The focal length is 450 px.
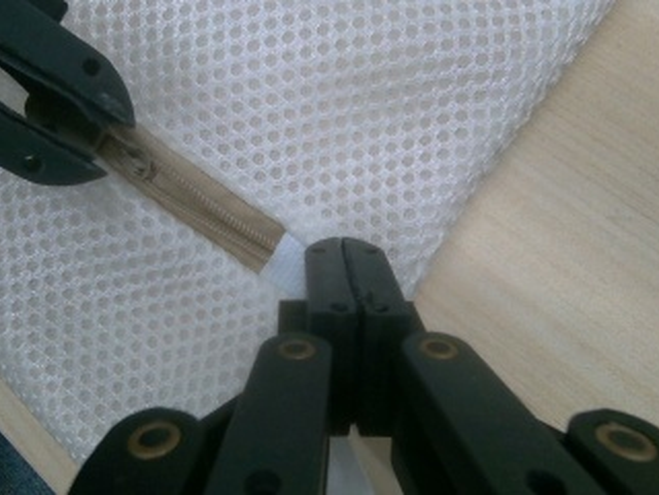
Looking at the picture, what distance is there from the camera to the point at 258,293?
0.348 feet

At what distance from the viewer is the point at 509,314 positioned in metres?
0.110

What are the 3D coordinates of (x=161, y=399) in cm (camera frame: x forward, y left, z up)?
(10.2, 3.9, -3.5)

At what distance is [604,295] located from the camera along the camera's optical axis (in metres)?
0.108

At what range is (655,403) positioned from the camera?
10.5cm

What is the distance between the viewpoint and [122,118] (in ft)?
0.262

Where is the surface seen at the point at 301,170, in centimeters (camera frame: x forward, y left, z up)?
(11.0, 0.7, 1.9)

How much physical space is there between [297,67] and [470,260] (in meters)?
0.064

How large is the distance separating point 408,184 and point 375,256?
1.16 inches

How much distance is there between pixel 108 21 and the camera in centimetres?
11.5

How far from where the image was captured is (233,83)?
112mm

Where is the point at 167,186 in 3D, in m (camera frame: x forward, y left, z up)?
(0.110, 0.041, 0.015)

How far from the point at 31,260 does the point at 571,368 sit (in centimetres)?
13.5

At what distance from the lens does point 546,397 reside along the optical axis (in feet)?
0.351

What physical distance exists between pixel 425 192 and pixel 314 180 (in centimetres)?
2.7

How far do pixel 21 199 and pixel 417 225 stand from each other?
10.1cm

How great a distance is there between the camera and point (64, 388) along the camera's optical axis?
0.351ft
